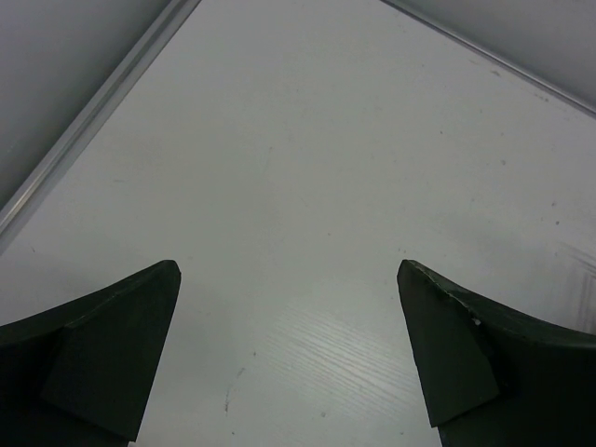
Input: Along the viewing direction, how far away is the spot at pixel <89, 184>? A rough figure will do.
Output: 0.38 meters
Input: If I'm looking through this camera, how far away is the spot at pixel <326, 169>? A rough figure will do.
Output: 0.44 meters
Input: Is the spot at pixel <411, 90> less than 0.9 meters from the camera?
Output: Yes
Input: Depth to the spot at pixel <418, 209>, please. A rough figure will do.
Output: 0.45 meters
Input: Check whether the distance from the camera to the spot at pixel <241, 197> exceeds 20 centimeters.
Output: Yes
